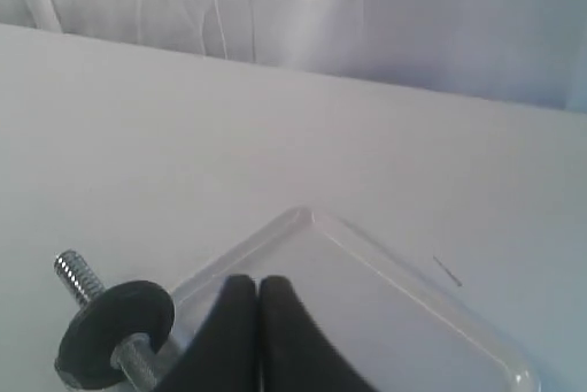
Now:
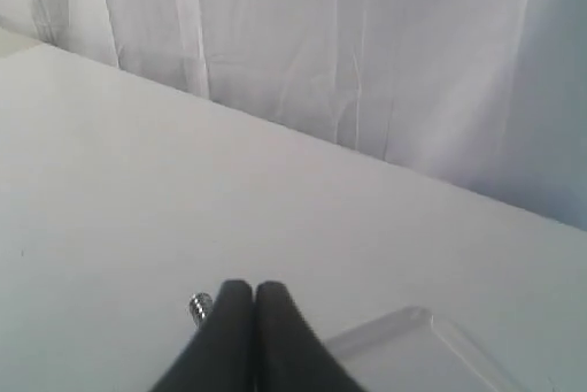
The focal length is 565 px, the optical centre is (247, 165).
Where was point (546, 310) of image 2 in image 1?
[422, 182]
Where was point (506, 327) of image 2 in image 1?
[386, 207]
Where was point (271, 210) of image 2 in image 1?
[144, 140]
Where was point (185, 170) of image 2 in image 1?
[44, 115]
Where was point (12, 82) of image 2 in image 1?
out of view
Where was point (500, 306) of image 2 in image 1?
[379, 188]
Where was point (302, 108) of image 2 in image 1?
[162, 23]
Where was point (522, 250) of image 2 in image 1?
[396, 127]
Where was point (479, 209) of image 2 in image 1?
[353, 95]
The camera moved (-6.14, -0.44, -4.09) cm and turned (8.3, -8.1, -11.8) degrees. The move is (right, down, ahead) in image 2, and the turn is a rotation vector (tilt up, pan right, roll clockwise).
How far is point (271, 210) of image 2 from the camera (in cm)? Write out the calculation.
In image 1: (144, 140)
Lens distortion: small
Corrected for the turn = (144, 140) rotated by (-8.3, 8.1, 11.8) degrees = (223, 209)
Disparity in x = 223 - 271 = -48 px
Pixels from centre = 223 - 247 = -24 px
Depth = (focal length × move right - pixels from centre × move ahead) / disparity = (565 × (-6.14) - (-24) × (-4.09)) / (-48) = (-3469.1 - 98.16) / (-48) = -3567.26 / (-48) = 74.3 cm
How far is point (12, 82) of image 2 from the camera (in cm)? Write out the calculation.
In image 1: out of view, so can't triangulate
Depth ≈ 109.3 cm
